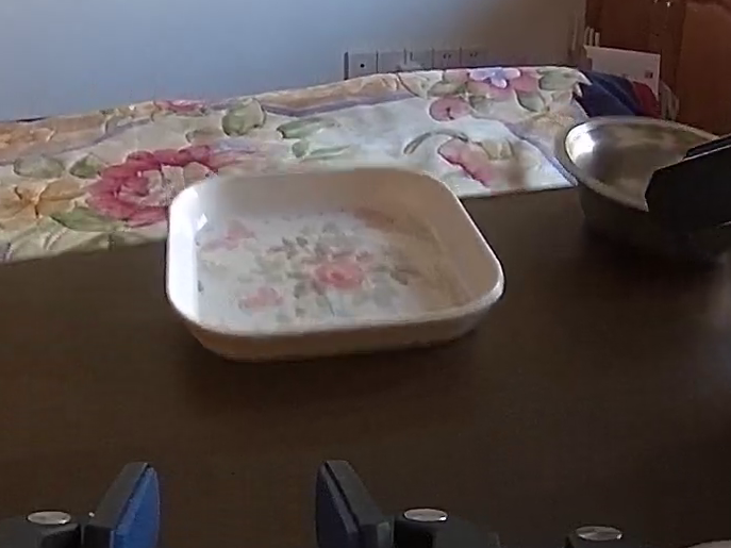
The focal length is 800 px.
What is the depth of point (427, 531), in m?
0.099
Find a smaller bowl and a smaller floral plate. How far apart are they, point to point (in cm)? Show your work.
Smaller bowl: at (610, 158), depth ≈ 39.8 cm
Smaller floral plate: at (355, 259), depth ≈ 36.5 cm
Difference across the image ≈ 15.8 cm
Depth difference = 39.8 - 36.5 = 3.3 cm
Total distance = sqrt(difference across the image^2 + depth difference^2) = sqrt(15.8^2 + 3.3^2) = 16.1 cm
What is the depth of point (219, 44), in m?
1.892
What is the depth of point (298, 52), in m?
1.937
